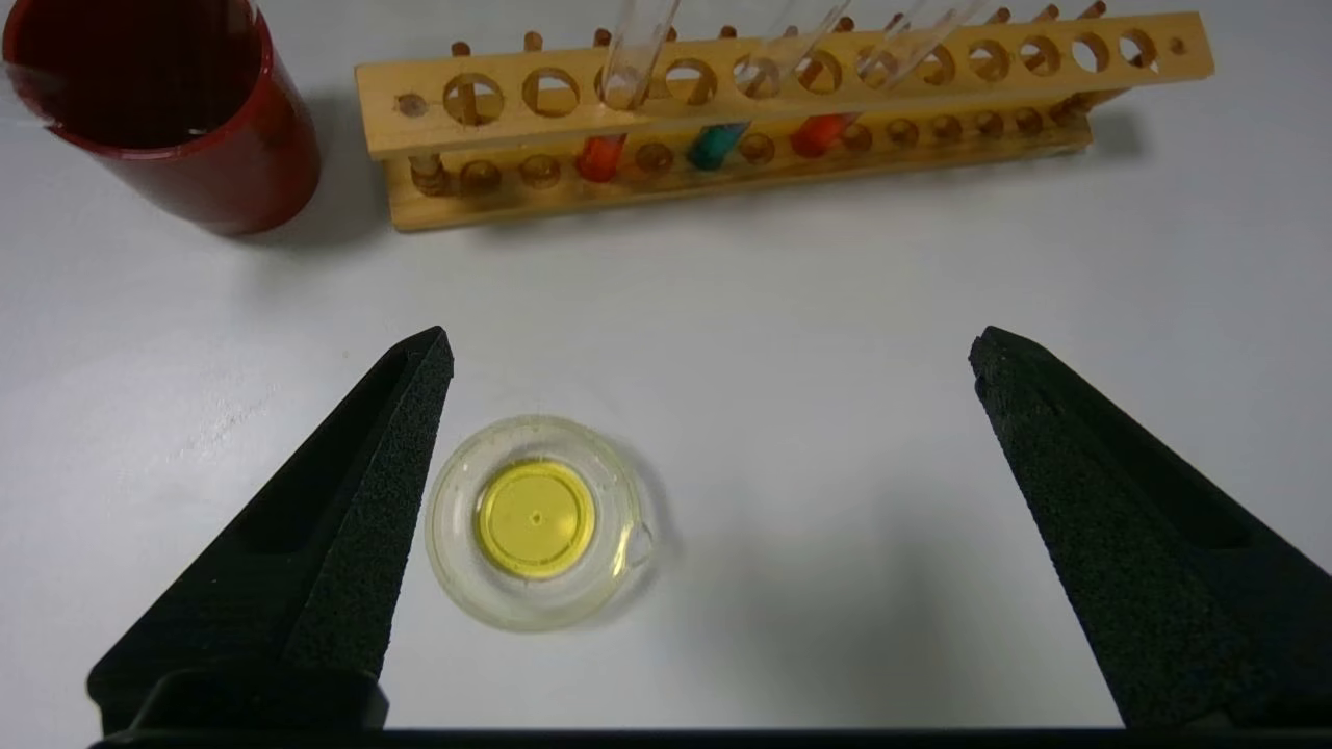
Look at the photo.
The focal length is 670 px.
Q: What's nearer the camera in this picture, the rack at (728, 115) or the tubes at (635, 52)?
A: tubes
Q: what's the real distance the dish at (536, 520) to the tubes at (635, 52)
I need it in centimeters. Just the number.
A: 20.9
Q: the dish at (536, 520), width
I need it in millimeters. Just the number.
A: 101
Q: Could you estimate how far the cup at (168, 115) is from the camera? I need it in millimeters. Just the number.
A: 282
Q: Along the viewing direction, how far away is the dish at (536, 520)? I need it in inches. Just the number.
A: 12.6
